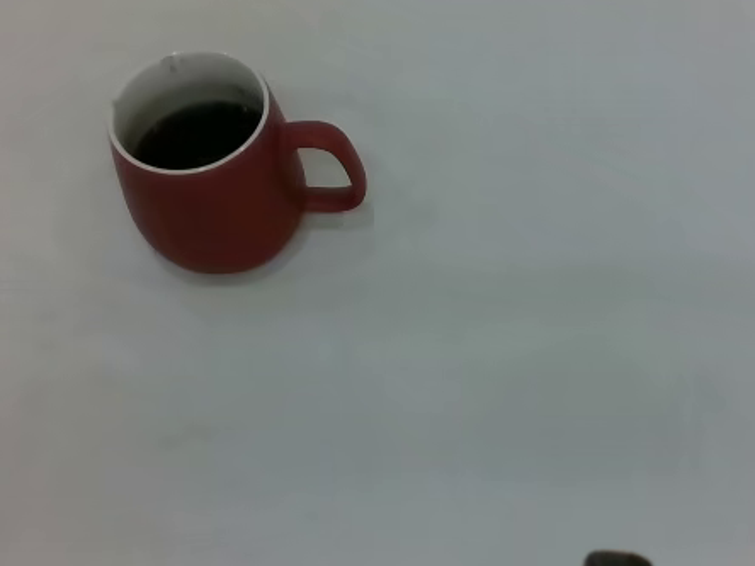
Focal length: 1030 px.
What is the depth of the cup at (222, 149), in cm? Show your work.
Actual size ≈ 12.0 cm
Edge pixels: (166, 58), (283, 247)
Apparent size = √((283 − 166)² + (247 − 58)²) = 222 px
Distance = focal length × actual size ÷ apparent size = 1030 × 12.0 ÷ 222 = 55.7 cm
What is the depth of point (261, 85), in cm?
53.5
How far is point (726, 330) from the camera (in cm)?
54.7
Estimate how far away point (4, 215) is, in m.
0.595
